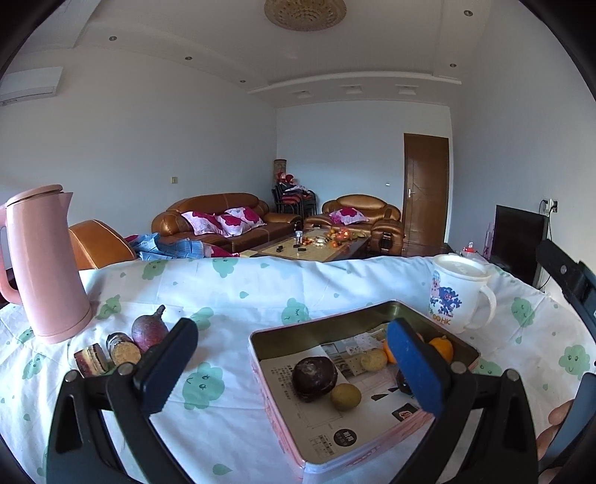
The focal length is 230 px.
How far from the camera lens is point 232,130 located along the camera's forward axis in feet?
10.895

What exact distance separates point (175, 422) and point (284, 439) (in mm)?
106

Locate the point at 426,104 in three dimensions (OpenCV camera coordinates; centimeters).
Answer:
(258.0, -286.1, 306.2)

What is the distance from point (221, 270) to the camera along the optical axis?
1.182 feet

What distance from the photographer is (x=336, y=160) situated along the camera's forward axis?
409.9 cm

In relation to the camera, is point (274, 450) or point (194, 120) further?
point (194, 120)

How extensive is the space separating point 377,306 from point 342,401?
5.58 inches

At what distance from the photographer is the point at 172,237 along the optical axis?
7.070 feet

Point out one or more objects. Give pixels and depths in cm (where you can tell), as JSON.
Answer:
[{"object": "pink kettle", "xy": [45, 268]}, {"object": "purple fruit", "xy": [149, 330], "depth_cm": 21.3}, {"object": "small green fruit", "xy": [345, 397], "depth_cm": 16.3}, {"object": "white mug", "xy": [458, 294], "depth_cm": 24.0}, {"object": "pink-sided metal tin", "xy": [324, 330], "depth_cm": 25.0}, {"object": "pale small fruit", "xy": [373, 359], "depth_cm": 20.5}]

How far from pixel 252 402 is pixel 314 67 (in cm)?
388.1

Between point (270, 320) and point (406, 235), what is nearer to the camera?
point (270, 320)

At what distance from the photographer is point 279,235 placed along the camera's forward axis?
3.095 meters

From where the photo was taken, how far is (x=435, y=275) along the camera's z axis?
0.277 m

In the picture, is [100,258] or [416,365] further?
[100,258]

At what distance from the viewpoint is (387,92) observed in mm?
3042

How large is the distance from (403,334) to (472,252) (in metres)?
2.229

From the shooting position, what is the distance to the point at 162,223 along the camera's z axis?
2.270 meters

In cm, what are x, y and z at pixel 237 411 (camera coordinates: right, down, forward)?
(-4.9, 14.2, 16.7)
